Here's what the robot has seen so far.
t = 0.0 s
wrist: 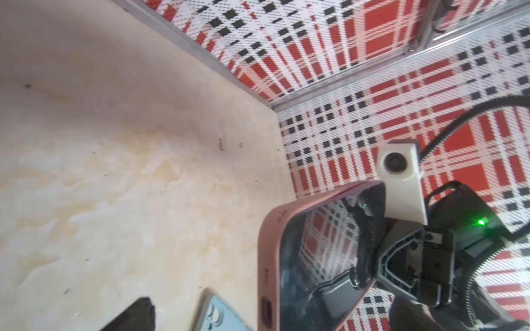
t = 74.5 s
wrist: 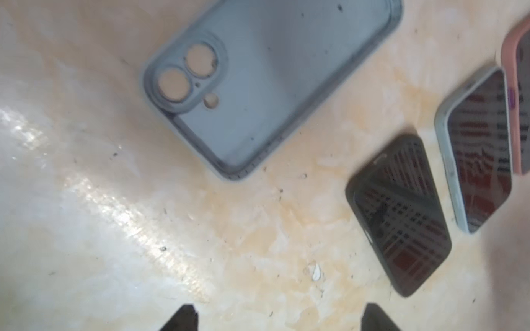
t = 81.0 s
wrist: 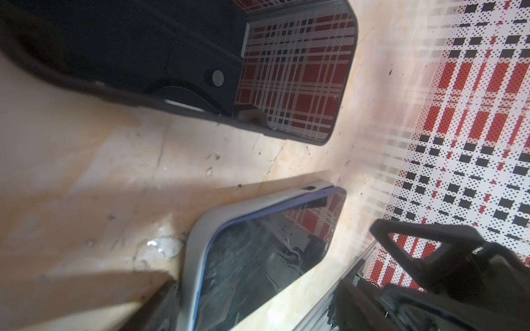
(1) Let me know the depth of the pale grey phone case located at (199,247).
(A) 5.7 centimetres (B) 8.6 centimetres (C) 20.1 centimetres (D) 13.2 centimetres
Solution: B
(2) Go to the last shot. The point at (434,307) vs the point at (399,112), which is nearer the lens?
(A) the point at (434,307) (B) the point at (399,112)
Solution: A
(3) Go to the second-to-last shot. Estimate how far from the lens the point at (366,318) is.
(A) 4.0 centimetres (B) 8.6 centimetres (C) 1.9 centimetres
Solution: B
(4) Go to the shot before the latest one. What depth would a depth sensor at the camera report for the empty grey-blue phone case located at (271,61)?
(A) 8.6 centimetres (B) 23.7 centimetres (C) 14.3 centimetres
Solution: C
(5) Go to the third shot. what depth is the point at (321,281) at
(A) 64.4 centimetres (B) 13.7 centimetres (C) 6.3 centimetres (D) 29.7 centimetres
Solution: D
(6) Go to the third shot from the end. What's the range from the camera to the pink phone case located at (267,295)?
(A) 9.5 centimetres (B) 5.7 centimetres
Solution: A
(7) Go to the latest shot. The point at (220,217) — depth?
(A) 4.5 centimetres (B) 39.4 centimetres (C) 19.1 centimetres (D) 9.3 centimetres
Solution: D
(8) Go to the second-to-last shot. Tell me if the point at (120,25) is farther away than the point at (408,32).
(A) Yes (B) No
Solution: B
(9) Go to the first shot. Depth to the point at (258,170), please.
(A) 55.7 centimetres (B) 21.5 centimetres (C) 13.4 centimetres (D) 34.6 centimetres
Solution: A
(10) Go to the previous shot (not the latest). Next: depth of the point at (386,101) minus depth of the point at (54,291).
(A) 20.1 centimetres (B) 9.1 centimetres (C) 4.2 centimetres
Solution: C
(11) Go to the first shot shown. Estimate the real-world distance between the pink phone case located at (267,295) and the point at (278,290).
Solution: 0.5 centimetres
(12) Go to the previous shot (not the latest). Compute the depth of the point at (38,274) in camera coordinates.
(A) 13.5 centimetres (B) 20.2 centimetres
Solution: A
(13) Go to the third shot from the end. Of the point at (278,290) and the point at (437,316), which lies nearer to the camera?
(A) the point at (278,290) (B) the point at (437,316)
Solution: A
